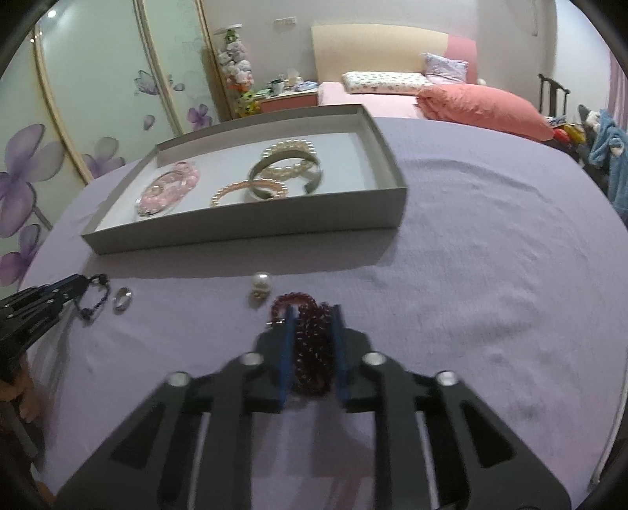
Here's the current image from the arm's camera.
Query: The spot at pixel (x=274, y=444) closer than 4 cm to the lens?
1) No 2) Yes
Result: 1
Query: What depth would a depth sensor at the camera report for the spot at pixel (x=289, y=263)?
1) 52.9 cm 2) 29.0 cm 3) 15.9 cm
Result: 3
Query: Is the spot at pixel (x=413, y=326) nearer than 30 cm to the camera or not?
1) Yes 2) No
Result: 1
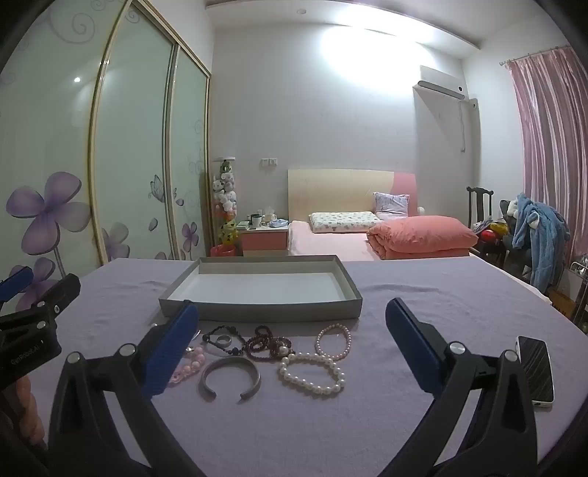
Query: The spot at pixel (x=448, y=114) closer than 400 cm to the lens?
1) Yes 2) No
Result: 1
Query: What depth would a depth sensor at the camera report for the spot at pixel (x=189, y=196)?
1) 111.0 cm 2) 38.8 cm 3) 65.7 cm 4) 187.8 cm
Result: 4
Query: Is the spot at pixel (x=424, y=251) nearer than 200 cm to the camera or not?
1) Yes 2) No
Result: 1
